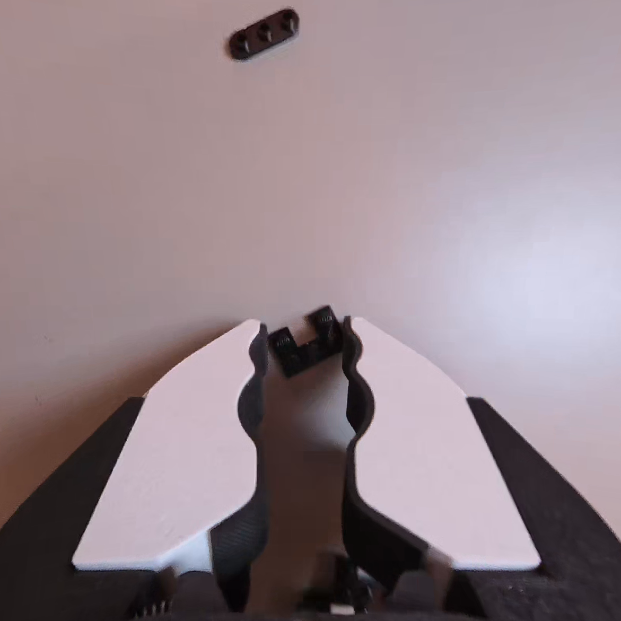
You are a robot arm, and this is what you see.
Operator: Please identify which of the spot at (x=525, y=504) and the spot at (x=527, y=17) is nearest the camera.
Robot: The spot at (x=525, y=504)
Operator: Report the depth value at the spot at (x=410, y=31). In cm, please. No need to be exact. Say it as you would aloud.
Robot: Fifteen centimetres
Operator: dist the spot at (x=535, y=106) to the spot at (x=207, y=516) (cm)? No need to be exact. Say it as you would aloud.
Robot: Sixteen centimetres
Operator: Between the spot at (x=525, y=504) and the spot at (x=74, y=429), what's the distance (cm)? No need to be exact. Say it as you would aloud.
Robot: Fourteen centimetres
Operator: Does the spot at (x=535, y=106) appear closer to the camera than the spot at (x=207, y=516) in this picture? Return a boolean.
Robot: False
Operator: What depth does the camera see the spot at (x=143, y=184) at (cm)? No need to be exact. Say it as you would aloud.
Robot: Fifteen centimetres
